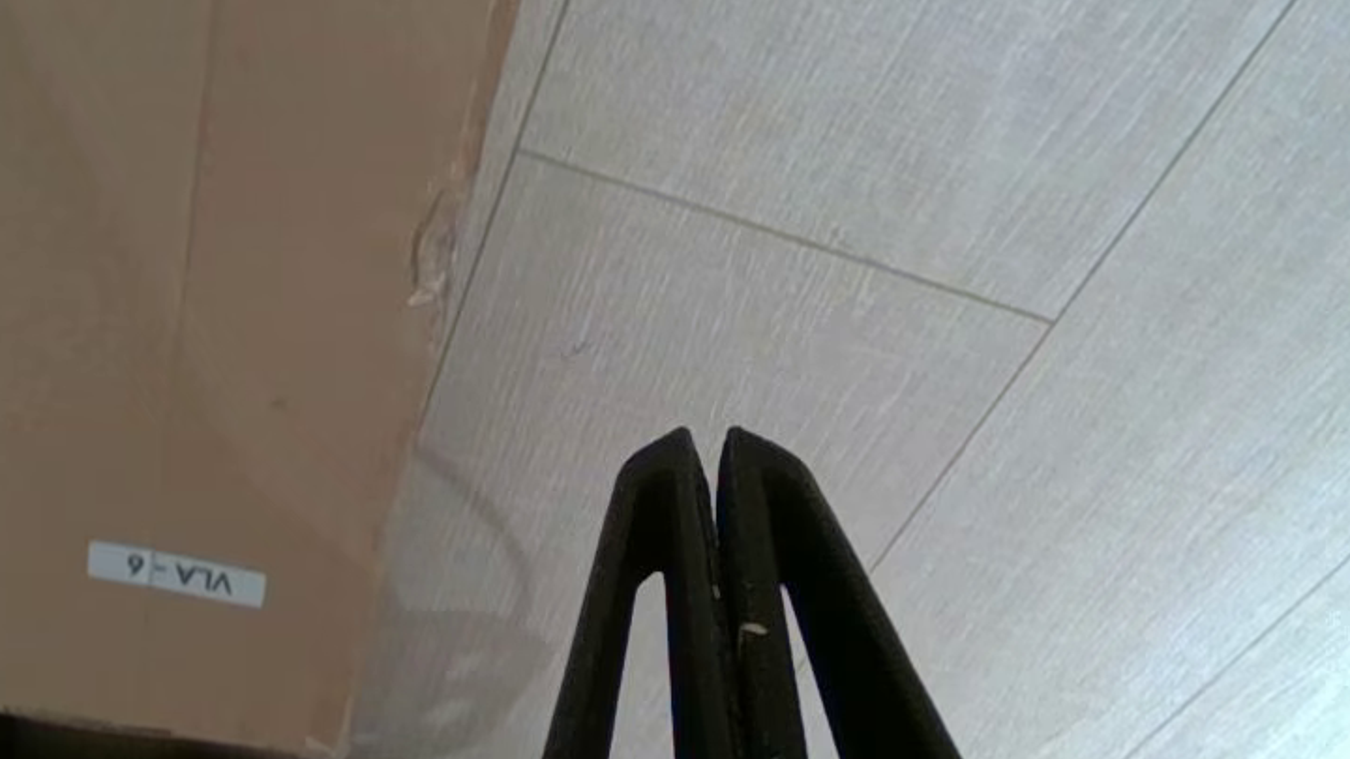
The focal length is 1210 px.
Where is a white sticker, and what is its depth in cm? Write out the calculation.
Location: (126, 565)
Edge pixels: (88, 557), (265, 590)
Apparent span = sqrt((265 - 88)^2 + (590 - 557)^2) = 180 px
Actual span ≈ 4.0 cm
Depth = focal length * actual span / apparent span = 1210 * 4.0 / 180 = 26.9 cm
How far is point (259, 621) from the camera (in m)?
0.292
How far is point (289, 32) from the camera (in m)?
0.212
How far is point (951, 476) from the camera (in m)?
0.486
